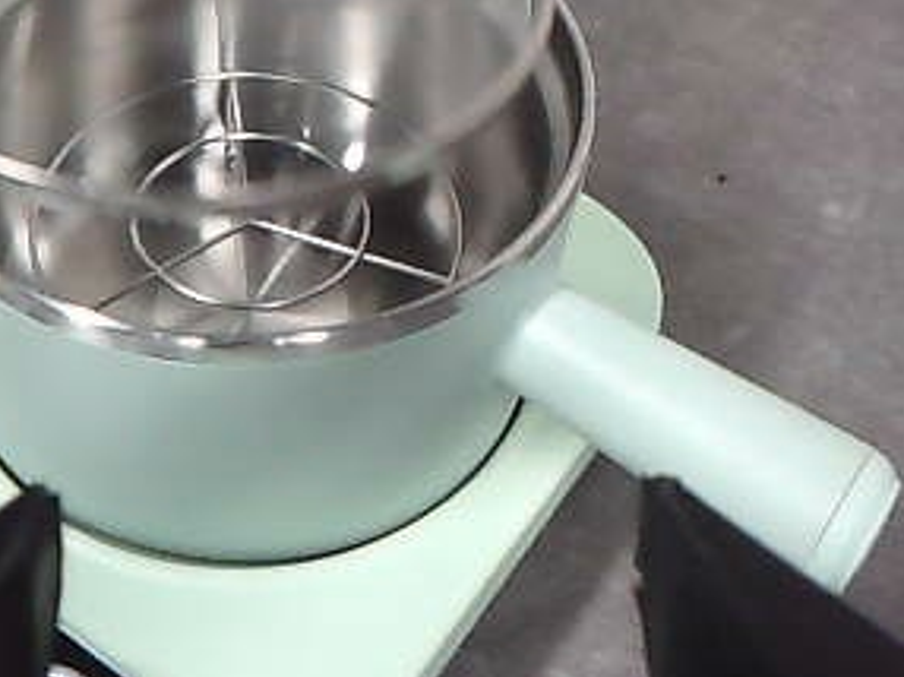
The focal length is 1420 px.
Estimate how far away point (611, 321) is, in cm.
30.4
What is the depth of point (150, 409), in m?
0.285
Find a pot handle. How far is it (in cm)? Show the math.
Location: (655, 406)
Opposite edges: (523, 324), (876, 533)
Size in pixels = √((876 - 523)² + (533 - 324)²) = 410 px
Real size ≈ 8.0 cm
Depth = focal length · real size / size in pixels = 1420 · 8.0 / 410 = 27.7 cm
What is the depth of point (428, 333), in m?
0.281
